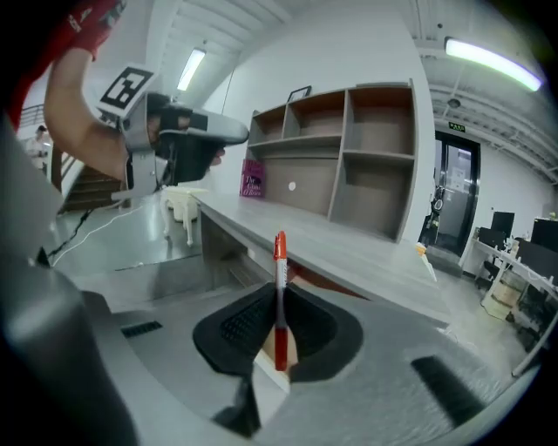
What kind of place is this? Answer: Indoor office or lab space
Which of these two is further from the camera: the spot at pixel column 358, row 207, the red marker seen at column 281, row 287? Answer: the spot at pixel column 358, row 207
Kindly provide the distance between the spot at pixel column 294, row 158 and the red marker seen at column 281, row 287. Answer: 73.3 centimetres
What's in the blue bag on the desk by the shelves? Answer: The bag is pink/purple, not blue; contents not visible.
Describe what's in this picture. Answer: A gripper holds a red and white marker in front of a long desk with shelves, while a person's arm with another handheld device reaches in from the left.
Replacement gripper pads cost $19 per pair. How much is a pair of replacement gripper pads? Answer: $19
